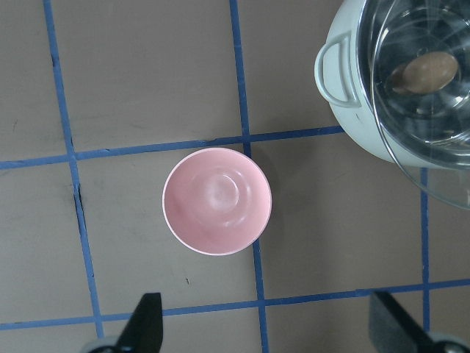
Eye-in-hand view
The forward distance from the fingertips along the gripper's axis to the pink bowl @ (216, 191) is 30.1cm.
